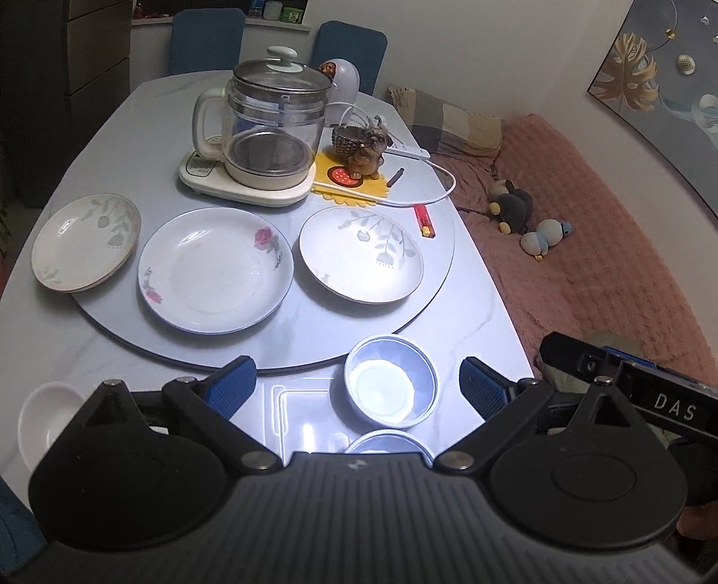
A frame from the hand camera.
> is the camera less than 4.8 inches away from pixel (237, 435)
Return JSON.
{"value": true}
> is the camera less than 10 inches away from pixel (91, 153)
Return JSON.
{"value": false}
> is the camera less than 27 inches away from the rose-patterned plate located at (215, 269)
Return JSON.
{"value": true}
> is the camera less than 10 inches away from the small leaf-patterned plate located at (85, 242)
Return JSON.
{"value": false}
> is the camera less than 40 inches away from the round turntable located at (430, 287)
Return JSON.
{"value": true}
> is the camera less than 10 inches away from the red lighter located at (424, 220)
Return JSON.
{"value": false}
